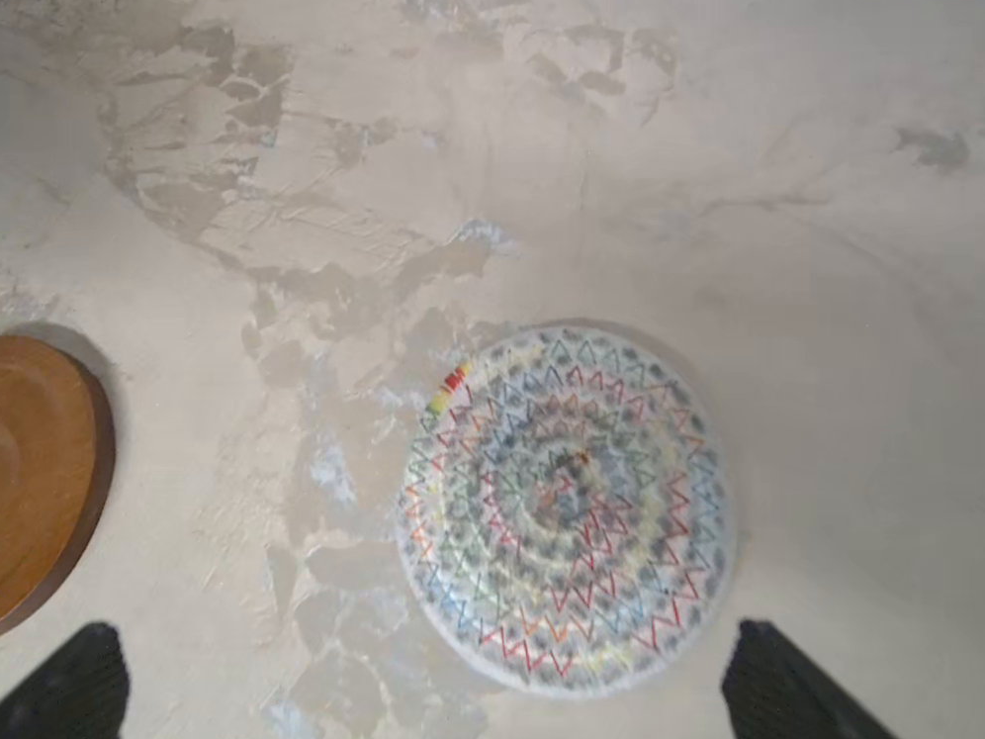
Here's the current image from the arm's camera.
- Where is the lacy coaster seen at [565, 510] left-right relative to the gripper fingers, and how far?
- Close to 0.047 m right.
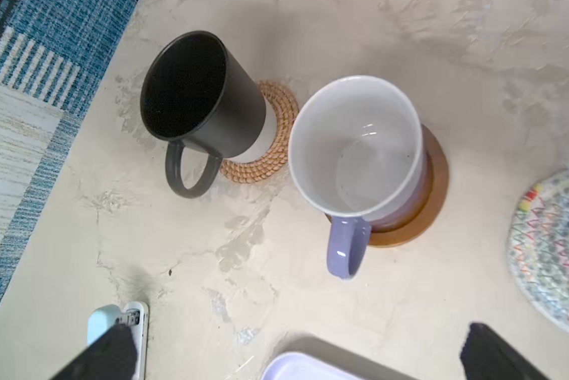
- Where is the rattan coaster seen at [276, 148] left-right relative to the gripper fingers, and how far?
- Close to 0.019 m left.
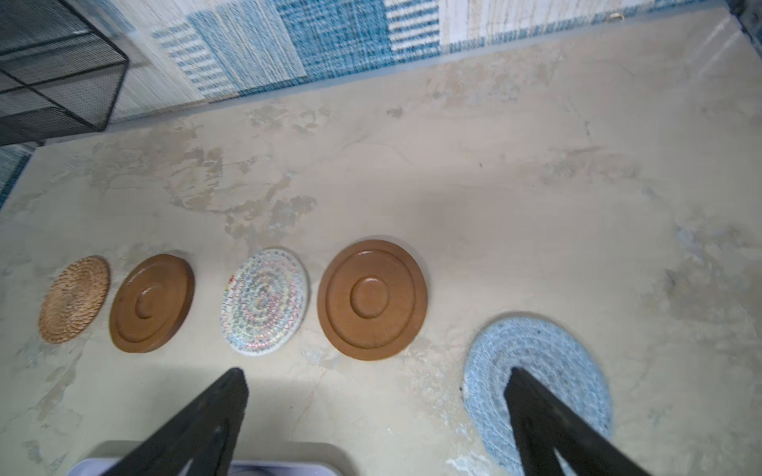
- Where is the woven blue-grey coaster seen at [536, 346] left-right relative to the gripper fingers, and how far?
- Close to 0.133 m right.
